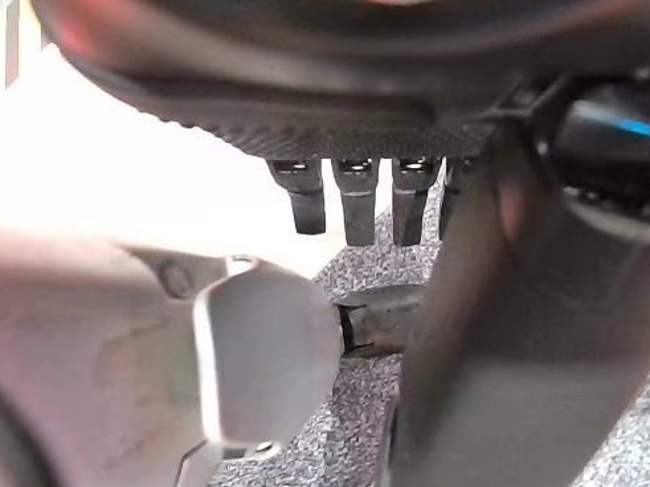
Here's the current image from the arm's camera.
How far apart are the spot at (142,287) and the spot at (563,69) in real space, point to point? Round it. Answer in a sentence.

That's roughly 10cm.

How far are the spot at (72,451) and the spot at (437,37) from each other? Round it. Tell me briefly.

Around 10cm, point to point.

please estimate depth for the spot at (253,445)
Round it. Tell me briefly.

About 12cm from the camera.

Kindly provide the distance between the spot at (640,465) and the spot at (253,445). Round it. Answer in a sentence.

My estimate is 44cm.

